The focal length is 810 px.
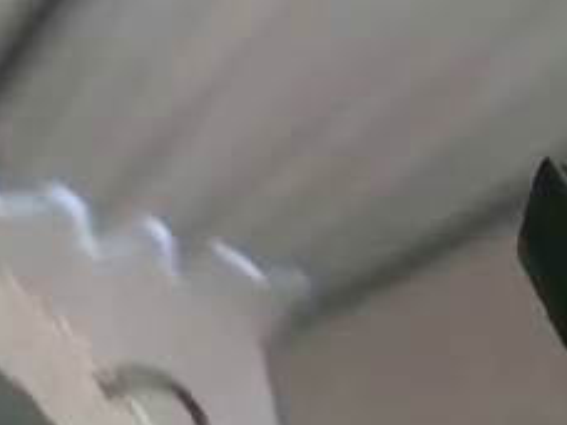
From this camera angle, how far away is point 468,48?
1310 millimetres

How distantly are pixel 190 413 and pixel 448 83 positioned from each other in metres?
0.738

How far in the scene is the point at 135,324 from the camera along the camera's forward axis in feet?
4.920

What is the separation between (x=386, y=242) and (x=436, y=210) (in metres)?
0.136

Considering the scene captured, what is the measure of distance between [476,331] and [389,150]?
0.346 meters

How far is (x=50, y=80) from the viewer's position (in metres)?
1.222

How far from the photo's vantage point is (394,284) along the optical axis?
5.100 ft

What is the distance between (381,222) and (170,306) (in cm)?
45.9

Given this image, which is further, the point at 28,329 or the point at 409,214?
the point at 409,214

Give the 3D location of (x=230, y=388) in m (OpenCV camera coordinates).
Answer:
(-0.110, 0.345, 1.586)

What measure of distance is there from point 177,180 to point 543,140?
2.164 ft

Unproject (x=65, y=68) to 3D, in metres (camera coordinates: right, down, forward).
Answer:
(-0.336, -0.222, 1.205)

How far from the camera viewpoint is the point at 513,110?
4.740 feet

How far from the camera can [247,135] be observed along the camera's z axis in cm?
138.1

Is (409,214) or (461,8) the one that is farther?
(409,214)

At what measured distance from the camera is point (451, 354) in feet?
4.692

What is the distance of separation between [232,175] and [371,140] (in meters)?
0.253

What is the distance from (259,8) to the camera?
1167 mm

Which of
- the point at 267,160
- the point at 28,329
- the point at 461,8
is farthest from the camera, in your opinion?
the point at 267,160

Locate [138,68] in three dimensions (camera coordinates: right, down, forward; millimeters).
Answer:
(-227, -223, 1226)

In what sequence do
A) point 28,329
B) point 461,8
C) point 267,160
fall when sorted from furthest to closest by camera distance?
point 267,160, point 461,8, point 28,329

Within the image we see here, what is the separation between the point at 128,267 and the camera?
154.8 centimetres
